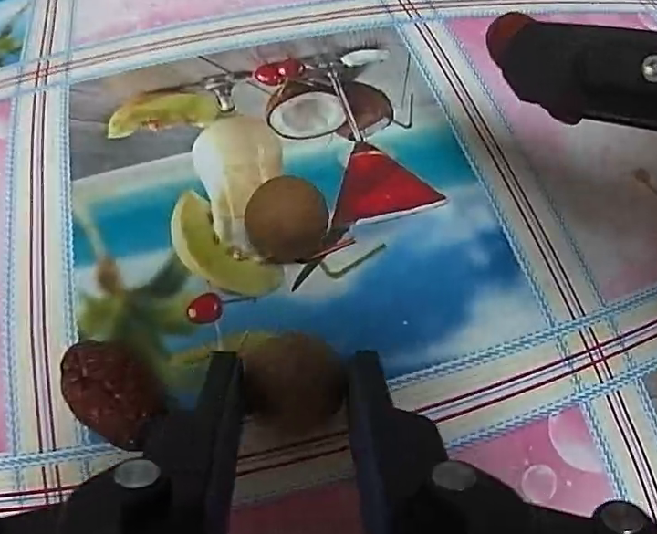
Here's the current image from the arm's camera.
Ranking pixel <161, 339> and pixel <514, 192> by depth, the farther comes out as pixel <514, 192>.
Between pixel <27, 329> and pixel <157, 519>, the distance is 8.6 centimeters.
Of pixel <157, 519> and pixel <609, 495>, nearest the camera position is pixel <157, 519>.
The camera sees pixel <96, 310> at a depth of 14.0 centimeters.
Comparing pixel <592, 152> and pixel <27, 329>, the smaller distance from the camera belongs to pixel <27, 329>.
